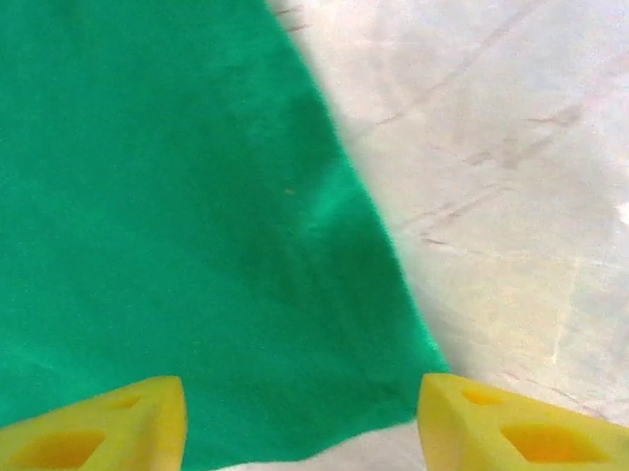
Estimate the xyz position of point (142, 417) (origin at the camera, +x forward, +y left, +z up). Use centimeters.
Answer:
(7.2, 2.6, -2.8)

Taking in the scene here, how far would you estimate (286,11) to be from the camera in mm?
86

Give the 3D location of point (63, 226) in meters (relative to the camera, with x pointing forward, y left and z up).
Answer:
(0.123, 0.068, 0.002)

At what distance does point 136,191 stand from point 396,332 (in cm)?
6.9

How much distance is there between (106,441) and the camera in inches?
2.57

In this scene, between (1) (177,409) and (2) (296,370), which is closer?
(1) (177,409)

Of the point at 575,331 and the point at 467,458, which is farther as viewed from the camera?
the point at 575,331

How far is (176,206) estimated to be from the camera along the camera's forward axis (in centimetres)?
11.0

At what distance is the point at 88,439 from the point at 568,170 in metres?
0.089

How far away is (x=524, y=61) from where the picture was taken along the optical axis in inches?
3.07

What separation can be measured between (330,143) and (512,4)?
39 mm

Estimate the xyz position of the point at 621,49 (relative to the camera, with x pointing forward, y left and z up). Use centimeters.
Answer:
(7.4, -4.7, 2.9)

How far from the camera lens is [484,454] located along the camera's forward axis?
64 millimetres

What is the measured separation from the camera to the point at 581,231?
0.086 metres

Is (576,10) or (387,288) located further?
(387,288)

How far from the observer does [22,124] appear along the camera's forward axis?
0.372 feet

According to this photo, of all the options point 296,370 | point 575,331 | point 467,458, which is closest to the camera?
point 467,458

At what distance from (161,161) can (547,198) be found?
80 mm

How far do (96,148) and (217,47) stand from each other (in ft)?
0.134

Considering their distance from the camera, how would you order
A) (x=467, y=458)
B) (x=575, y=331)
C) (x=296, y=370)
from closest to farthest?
(x=467, y=458), (x=575, y=331), (x=296, y=370)

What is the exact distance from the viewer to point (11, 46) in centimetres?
10.5

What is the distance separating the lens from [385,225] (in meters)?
0.097

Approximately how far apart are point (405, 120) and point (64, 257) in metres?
0.099
